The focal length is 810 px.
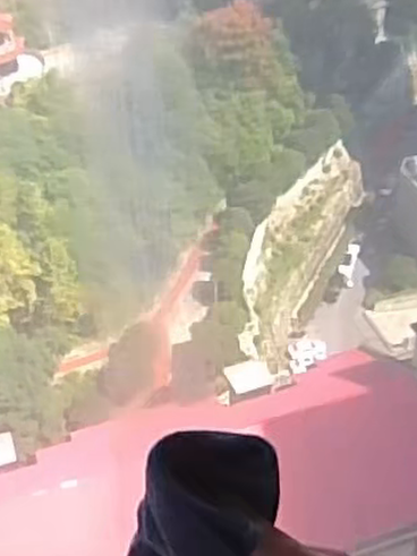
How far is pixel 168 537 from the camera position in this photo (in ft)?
1.10

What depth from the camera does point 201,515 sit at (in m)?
0.34

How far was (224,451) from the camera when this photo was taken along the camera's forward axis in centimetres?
35.8

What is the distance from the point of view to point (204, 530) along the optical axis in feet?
1.10

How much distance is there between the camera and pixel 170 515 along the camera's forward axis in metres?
0.34

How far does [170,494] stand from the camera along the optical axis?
34.0 centimetres

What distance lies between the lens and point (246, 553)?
13.20 inches
